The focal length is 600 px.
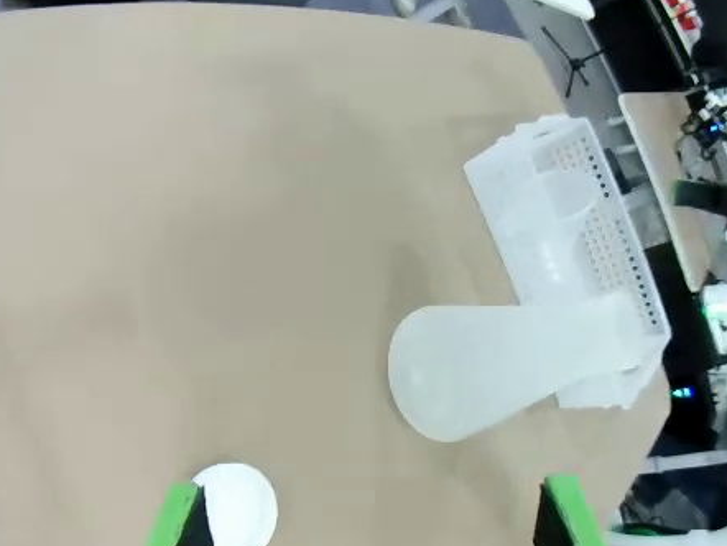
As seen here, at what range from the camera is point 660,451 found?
6.704ft

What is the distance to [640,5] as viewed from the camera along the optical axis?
3738 mm

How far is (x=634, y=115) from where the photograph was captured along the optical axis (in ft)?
5.169

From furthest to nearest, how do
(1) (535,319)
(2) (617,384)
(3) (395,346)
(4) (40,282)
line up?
(2) (617,384)
(3) (395,346)
(1) (535,319)
(4) (40,282)

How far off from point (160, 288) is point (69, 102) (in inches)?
4.80

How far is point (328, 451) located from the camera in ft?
1.186

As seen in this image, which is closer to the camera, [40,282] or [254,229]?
[40,282]

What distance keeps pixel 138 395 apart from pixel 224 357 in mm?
58

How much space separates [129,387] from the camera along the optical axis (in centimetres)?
28.5

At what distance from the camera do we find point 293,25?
45.9 centimetres

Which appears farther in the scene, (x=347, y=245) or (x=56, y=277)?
(x=347, y=245)

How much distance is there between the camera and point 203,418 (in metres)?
0.309

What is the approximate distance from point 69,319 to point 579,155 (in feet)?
1.958

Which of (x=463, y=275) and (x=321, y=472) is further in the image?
(x=463, y=275)

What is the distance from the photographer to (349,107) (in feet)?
1.563

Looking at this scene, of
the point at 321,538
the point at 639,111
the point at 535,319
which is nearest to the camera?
the point at 321,538

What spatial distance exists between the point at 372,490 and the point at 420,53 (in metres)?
0.429

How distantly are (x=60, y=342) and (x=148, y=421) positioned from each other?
62 mm

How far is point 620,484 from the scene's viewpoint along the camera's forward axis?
0.633 meters

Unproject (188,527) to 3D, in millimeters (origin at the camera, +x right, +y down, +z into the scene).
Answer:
(-38, 54, 116)

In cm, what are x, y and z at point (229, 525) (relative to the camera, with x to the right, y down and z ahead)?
(-7.2, 13.2, 28.9)

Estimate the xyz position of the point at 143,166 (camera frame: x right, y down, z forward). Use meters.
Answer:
(-0.128, -0.064, 0.329)

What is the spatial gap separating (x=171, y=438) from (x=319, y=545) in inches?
4.58
